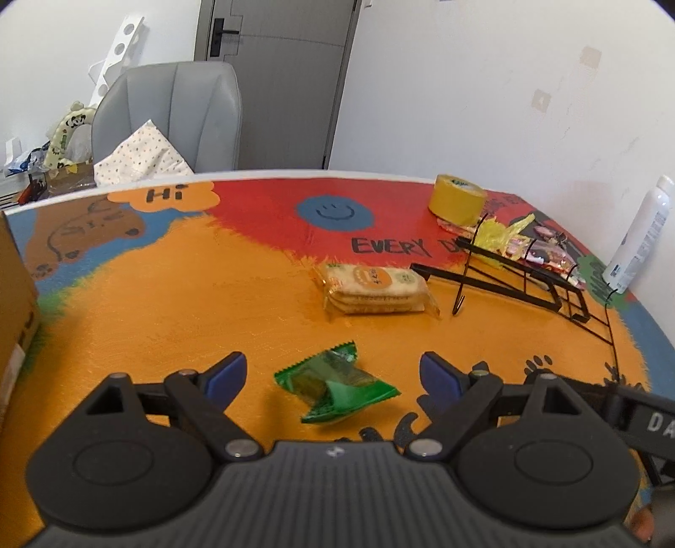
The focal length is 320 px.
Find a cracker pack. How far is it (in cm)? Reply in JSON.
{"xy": [372, 288], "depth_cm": 23.9}
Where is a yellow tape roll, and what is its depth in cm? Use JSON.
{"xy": [457, 200], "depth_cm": 39.7}
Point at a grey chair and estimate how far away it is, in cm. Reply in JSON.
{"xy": [178, 114], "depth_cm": 75.5}
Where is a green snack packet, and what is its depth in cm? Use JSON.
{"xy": [335, 383], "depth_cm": 15.6}
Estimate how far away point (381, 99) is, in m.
1.284
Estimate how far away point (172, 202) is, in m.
0.340
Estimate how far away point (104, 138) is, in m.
0.652
